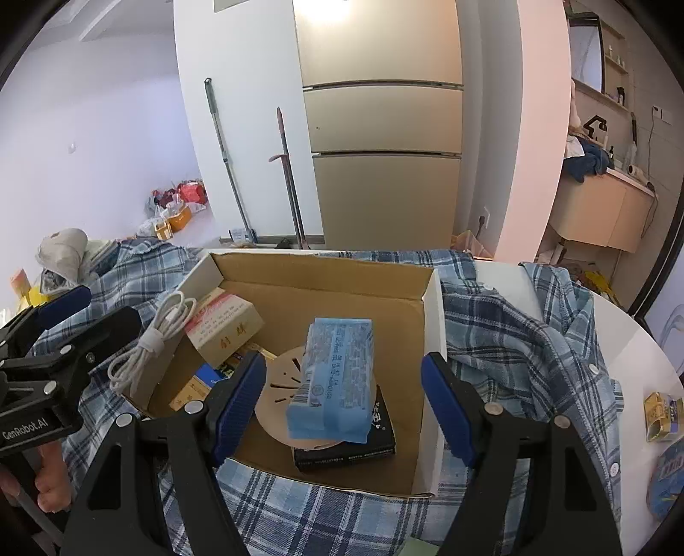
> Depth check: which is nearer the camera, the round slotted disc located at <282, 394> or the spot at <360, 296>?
round slotted disc located at <282, 394>
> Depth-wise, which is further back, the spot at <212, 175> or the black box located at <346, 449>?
spot at <212, 175>
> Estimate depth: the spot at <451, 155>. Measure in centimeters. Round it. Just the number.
76
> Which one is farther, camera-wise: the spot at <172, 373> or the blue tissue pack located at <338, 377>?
spot at <172, 373>
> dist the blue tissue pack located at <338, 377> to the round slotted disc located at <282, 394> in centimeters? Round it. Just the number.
5
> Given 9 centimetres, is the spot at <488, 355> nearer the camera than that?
No.
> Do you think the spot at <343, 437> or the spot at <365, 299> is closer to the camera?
spot at <343, 437>
